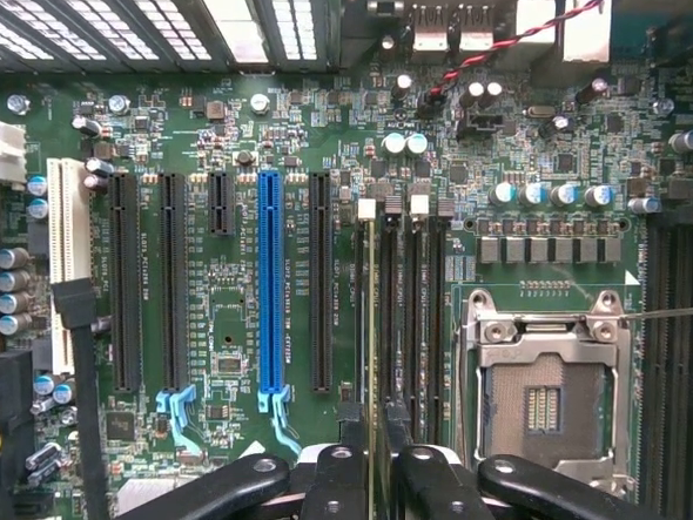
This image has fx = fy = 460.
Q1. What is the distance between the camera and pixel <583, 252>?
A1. Approximately 0.193m

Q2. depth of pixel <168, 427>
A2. Approximately 0.199m

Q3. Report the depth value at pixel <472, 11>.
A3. Approximately 0.177m

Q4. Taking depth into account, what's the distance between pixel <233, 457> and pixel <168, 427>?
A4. Approximately 0.031m

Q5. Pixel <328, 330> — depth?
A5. Approximately 0.195m

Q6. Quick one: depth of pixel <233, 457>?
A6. Approximately 0.200m

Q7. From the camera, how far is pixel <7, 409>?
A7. Approximately 0.179m

